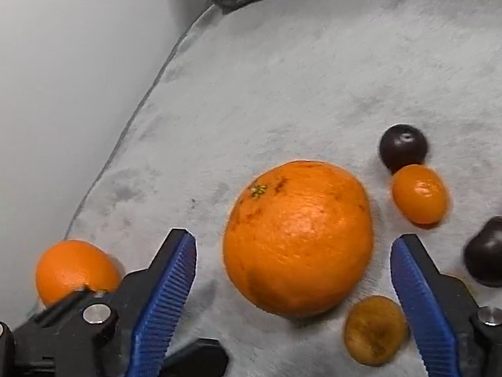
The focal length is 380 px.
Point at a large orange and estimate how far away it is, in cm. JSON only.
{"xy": [299, 237], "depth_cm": 14.3}
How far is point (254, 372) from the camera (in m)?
0.167
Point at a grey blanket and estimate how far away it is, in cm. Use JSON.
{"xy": [411, 71], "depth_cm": 21.3}
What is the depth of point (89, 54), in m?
0.330
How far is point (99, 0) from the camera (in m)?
0.323
